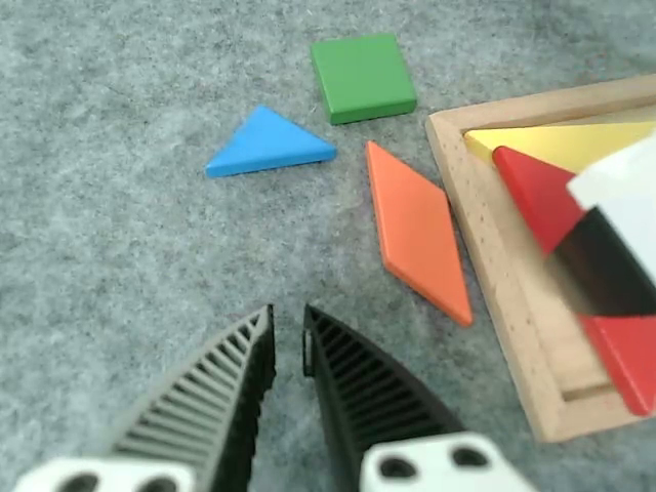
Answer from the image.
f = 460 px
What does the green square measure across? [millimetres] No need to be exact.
34
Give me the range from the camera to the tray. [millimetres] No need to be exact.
154
